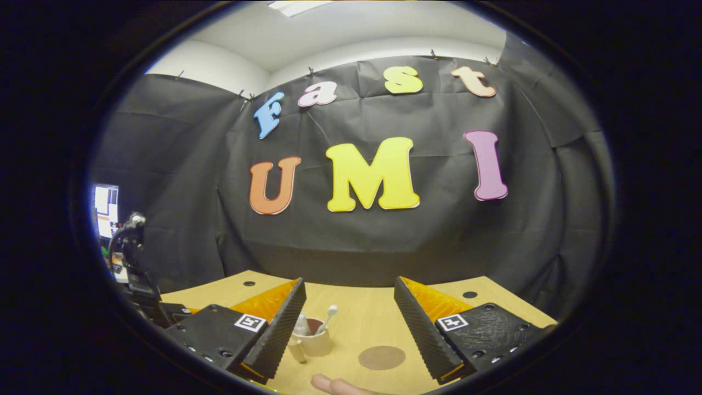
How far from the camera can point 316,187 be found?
0.728 metres

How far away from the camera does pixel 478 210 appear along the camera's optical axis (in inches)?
20.44

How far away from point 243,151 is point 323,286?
957 mm

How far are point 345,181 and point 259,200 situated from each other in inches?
18.03

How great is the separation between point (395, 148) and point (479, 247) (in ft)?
1.806

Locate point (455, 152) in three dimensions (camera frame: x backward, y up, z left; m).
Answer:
(-0.566, 0.217, -0.390)

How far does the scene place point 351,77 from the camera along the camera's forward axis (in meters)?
0.766

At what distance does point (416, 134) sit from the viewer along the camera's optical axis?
2.083 feet

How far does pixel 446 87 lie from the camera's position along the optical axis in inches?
23.72

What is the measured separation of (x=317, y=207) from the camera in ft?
2.328

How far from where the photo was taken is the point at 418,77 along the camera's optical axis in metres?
0.649

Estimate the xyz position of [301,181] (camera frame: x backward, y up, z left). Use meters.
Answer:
(-0.751, 0.105, 0.232)

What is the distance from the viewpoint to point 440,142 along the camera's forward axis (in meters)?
0.596

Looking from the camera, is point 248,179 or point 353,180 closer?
point 353,180

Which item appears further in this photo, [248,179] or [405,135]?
[248,179]

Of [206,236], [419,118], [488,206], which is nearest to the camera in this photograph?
[488,206]

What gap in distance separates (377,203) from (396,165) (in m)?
0.179

